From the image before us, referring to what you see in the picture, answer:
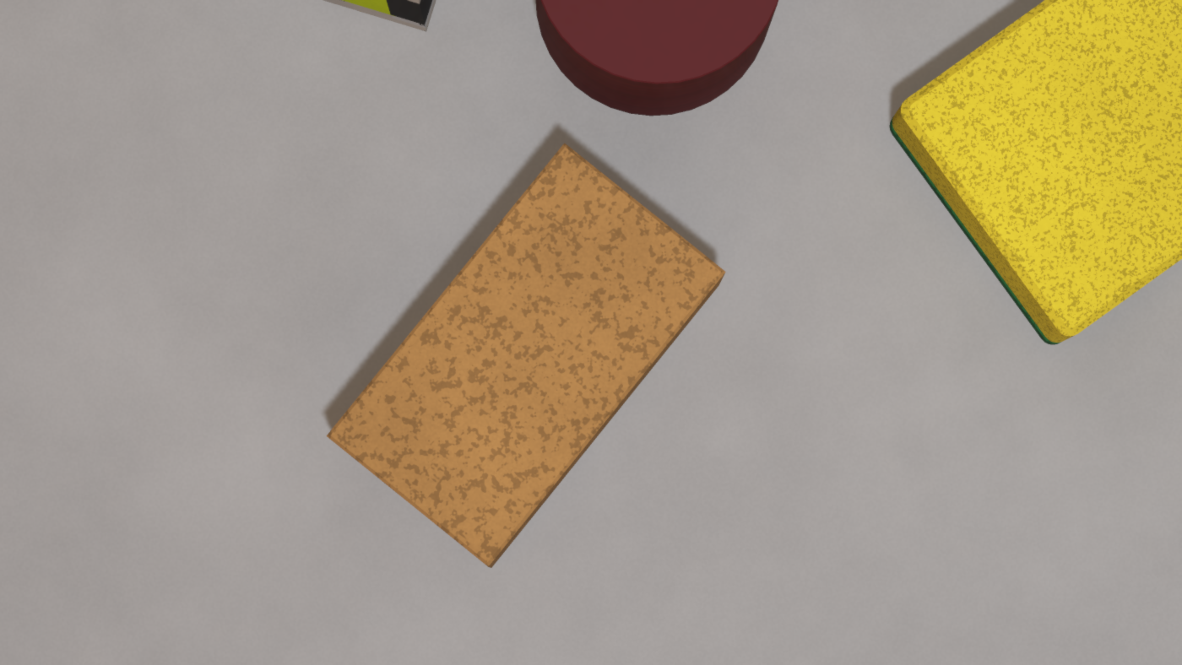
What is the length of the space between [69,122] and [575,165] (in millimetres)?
136

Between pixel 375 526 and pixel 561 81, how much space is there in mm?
124

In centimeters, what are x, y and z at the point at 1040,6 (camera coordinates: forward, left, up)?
(78.8, -11.2, 8.2)

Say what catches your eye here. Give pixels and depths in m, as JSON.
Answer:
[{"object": "box", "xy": [527, 355], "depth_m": 0.773}]

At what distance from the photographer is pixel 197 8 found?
81.6cm

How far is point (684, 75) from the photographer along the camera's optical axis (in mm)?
763

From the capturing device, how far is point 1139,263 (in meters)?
0.78

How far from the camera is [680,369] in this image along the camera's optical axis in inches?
31.87

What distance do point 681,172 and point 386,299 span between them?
0.08 meters

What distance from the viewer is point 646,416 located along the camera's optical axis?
80.8 cm

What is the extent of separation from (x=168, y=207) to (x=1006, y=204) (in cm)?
21.4

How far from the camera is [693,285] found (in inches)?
30.51

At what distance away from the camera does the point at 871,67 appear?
816 mm

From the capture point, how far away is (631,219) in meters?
0.78

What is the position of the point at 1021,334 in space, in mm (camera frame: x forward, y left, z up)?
(811, -111, -1)
